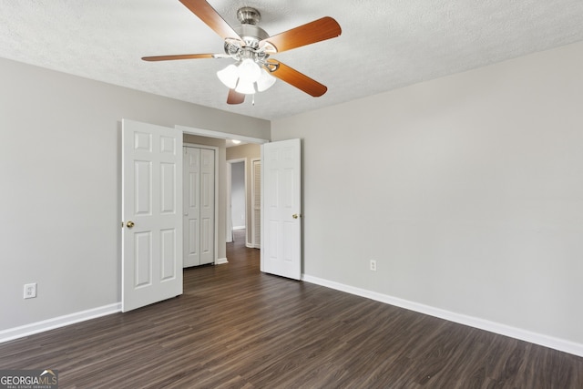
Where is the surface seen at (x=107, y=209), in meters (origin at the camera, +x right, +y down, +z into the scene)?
(-1.95, 0.16, 3.13)

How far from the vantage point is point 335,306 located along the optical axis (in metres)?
3.32

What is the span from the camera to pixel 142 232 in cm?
327

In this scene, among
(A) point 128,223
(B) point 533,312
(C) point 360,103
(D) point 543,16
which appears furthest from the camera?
(C) point 360,103

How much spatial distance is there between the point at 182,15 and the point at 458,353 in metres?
3.23

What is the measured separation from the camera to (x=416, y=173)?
3.22 metres

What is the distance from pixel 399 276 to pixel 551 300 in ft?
4.26

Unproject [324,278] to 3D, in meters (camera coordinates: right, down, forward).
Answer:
(0.46, 1.16, 4.08)

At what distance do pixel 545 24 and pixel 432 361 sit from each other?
2.58 m

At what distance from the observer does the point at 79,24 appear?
6.76 feet

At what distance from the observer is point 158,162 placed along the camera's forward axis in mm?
3385

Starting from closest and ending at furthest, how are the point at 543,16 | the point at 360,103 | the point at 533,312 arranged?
the point at 543,16, the point at 533,312, the point at 360,103

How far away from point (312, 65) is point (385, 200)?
68.5 inches

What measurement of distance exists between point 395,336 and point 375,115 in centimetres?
242

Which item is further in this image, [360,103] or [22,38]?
[360,103]

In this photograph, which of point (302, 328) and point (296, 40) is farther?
point (302, 328)

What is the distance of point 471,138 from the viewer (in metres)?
2.84

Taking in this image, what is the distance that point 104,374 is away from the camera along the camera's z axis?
81.7 inches

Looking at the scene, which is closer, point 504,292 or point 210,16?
point 210,16

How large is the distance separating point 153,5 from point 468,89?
278 cm

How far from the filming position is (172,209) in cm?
354

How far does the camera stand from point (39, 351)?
238 cm

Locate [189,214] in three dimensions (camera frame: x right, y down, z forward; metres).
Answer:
(-1.73, 0.34, 5.00)
